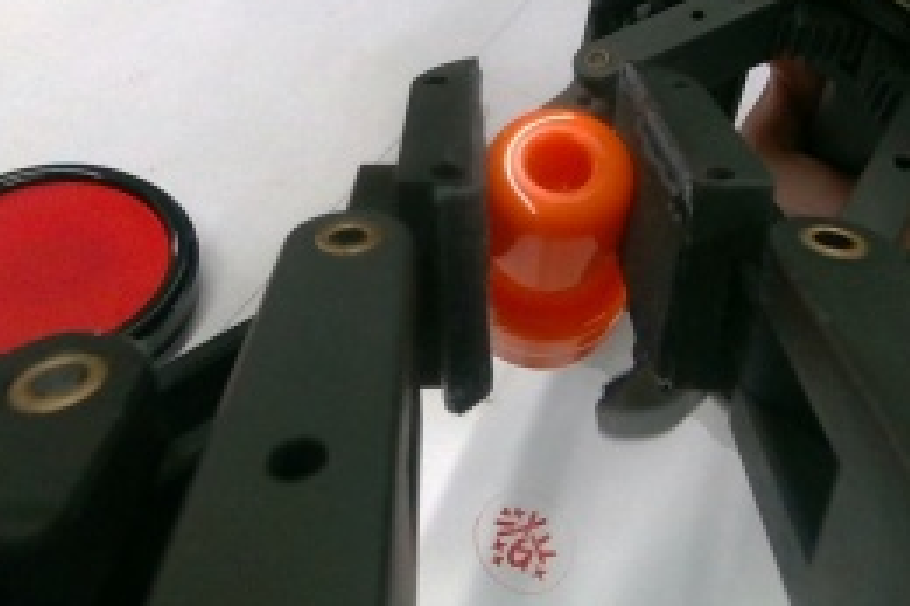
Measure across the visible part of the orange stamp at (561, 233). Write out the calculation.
True size ≈ 3.5 cm
Edges: (561, 110), (561, 366)
Apparent size = 366 - 110 = 256 px
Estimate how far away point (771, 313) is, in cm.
7.3
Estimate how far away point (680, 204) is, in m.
0.082
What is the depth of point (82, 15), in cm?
27.3
